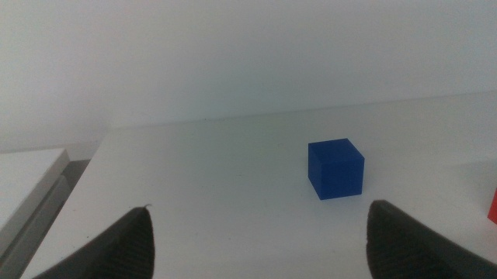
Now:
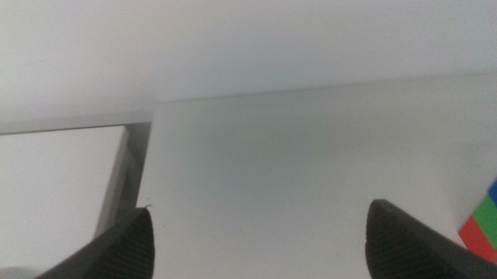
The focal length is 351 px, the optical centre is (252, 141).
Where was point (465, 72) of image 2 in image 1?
[436, 99]
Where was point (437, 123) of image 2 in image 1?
[419, 133]
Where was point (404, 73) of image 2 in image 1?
[374, 99]
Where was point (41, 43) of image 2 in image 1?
out of view
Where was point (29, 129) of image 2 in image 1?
out of view
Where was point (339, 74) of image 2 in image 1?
[306, 98]
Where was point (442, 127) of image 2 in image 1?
[425, 135]
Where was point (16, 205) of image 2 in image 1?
out of view
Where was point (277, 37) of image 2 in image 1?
[237, 49]
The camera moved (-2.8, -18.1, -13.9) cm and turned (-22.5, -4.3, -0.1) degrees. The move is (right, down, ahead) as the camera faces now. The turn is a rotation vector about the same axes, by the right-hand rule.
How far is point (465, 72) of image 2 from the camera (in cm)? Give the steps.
In image 1: (436, 99)
Lens distortion: small
Corrected for the turn = (436, 99) rotated by (22.5, 4.3, 0.1) degrees = (501, -62)
Parallax in y = -62 − 72 = -134 px
Pixels from centre = -62 − 141 = -203 px
Depth = (focal length × move down − pixels from centre × move ahead) / parallax = (351 × (-18.1) − (-203) × (-13.9)) / (-134) = (-6353.1 − 2821.7) / (-134) = -9174.8 / (-134) = 68.5 cm
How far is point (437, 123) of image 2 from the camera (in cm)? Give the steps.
In image 1: (419, 133)
Lens distortion: small
Corrected for the turn = (419, 133) rotated by (22.5, 4.3, 0.1) degrees = (471, -17)
Parallax in y = -17 − 123 = -140 px
Pixels from centre = -17 − 141 = -158 px
Depth = (focal length × move down − pixels from centre × move ahead) / parallax = (351 × (-18.1) − (-158) × (-13.9)) / (-140) = (-6353.1 − 2196.2) / (-140) = -8549.3 / (-140) = 61.1 cm
